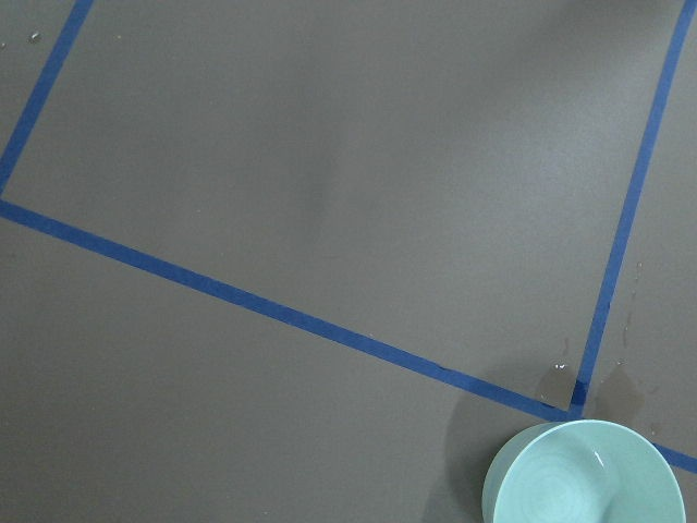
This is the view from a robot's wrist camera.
Checking: how far is the spot at pixel column 494, row 276 from my camera right now?
A: 35.0 cm B: 63.3 cm C: 10.7 cm D: 19.3 cm
A

If I'm looking through this camera, how far away is the spot at pixel column 362, row 307?
A: 16.5 cm B: 33.7 cm
B

Camera-to-spot at pixel column 289, row 253 range?
A: 33.6 cm B: 70.5 cm
A

If I'm looking through this camera, how far away is the spot at pixel column 282, row 459?
A: 32.1 cm B: 134.6 cm C: 15.7 cm D: 65.8 cm
A

Tell me how far into the scene the spot at pixel column 553, row 458 sits, measured from the camera.
A: 153.9 cm B: 71.9 cm C: 33.6 cm D: 329.5 cm
C

What's the range from the camera to the spot at pixel column 3, row 22?
A: 33.1 cm B: 8.9 cm C: 13.8 cm D: 21.4 cm
A

